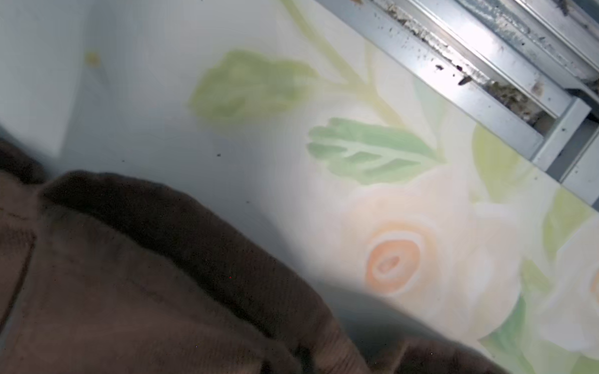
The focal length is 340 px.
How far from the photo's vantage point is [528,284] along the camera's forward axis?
148mm

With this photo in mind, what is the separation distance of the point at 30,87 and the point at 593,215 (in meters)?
0.213

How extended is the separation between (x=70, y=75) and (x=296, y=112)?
0.075m

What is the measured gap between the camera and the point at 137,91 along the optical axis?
0.108 m

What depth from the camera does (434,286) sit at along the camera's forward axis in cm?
14.3

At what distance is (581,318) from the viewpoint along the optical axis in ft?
0.512

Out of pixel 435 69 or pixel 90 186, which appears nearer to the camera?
pixel 90 186

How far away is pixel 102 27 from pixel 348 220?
0.344 feet

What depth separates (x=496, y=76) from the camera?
5.66 inches

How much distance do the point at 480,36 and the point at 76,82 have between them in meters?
0.152

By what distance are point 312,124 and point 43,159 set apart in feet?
0.305

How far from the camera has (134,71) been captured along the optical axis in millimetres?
107

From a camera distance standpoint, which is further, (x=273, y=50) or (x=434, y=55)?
(x=434, y=55)

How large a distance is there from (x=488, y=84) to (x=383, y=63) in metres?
0.057

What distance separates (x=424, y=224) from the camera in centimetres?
13.5

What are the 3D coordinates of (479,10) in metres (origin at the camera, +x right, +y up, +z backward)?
(0.085, 0.079, -0.161)

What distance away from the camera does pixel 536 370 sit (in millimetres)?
161

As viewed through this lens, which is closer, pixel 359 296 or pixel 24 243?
pixel 24 243

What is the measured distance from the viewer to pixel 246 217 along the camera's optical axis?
0.125 m

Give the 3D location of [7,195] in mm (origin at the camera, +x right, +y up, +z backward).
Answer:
(-96, -3, -105)

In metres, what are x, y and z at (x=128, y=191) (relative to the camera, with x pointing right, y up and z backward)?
(-0.059, -0.001, -0.114)
